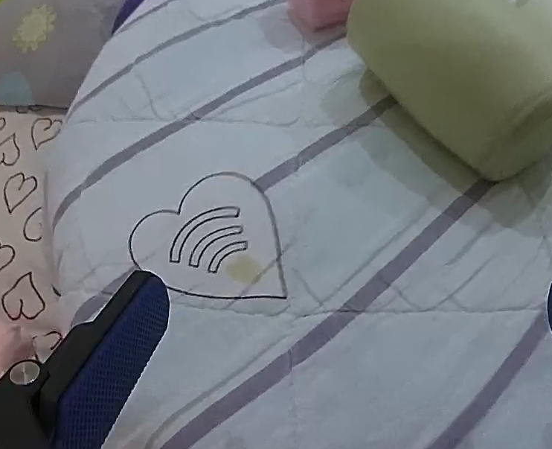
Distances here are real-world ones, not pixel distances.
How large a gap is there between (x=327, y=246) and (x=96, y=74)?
192 mm

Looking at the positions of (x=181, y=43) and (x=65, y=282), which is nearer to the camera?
(x=65, y=282)

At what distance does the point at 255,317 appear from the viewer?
0.17m

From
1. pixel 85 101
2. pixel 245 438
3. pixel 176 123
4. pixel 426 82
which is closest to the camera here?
pixel 245 438

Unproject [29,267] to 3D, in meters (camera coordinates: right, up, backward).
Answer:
(-0.416, -0.088, -0.694)

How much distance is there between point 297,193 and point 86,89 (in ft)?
0.52

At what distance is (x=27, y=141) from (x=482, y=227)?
0.92m

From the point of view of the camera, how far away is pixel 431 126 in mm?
193

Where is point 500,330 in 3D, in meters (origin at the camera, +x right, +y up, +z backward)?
(0.082, -0.043, -0.157)

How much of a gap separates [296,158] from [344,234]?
47mm

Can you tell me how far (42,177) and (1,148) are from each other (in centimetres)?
17.1

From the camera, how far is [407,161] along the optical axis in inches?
8.10

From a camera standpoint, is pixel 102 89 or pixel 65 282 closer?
pixel 65 282

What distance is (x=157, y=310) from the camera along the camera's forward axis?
0.12 m

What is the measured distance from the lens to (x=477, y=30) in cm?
16.4

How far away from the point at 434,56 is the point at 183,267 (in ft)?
0.45

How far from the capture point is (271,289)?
0.18 metres

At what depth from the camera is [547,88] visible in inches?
5.96

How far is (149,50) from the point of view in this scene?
27.4cm

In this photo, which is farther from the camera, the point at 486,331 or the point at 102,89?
the point at 102,89

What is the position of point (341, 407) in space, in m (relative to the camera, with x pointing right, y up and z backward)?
(0.020, -0.065, -0.151)

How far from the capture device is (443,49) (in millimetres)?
171

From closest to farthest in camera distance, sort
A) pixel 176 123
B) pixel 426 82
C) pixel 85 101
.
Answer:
pixel 426 82 < pixel 176 123 < pixel 85 101
